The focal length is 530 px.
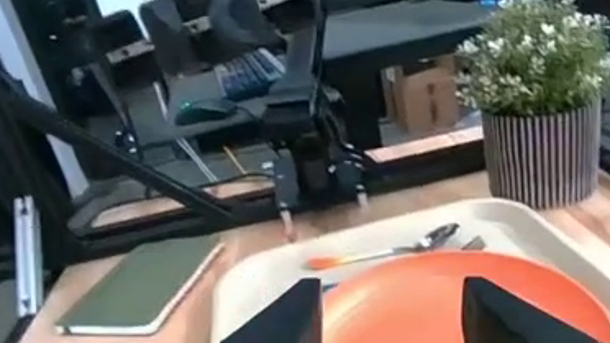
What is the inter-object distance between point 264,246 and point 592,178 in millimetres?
402

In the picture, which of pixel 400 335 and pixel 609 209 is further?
pixel 609 209

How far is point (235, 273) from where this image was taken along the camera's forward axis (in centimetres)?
58.3

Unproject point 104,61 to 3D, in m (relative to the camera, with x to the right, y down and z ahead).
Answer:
(-0.155, -0.085, 0.433)

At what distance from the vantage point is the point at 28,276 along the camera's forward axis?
2.143 ft

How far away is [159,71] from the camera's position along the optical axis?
447mm

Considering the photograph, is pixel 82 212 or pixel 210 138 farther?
pixel 210 138

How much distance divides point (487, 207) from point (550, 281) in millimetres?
182

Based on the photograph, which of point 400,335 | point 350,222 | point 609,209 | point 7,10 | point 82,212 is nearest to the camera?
point 400,335

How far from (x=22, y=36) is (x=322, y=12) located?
3349mm

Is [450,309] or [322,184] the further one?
[322,184]

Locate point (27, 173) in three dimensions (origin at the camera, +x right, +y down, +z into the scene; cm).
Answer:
(-33.7, 0.3, 67.6)

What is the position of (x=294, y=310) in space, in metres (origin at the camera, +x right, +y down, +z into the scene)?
(-0.002, 0.023, 0.085)

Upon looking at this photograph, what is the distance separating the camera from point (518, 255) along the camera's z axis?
52.2 centimetres

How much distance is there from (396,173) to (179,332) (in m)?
0.370

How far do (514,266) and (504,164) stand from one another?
0.621 ft

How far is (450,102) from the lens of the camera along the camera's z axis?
322.5 cm

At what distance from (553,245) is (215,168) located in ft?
2.058

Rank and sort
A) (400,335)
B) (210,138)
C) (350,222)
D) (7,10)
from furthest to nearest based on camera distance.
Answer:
(7,10) > (210,138) > (350,222) > (400,335)

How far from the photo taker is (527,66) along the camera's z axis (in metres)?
0.543

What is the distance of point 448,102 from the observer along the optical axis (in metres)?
3.224

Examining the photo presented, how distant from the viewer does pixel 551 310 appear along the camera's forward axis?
1.352 feet

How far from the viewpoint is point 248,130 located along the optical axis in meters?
1.013
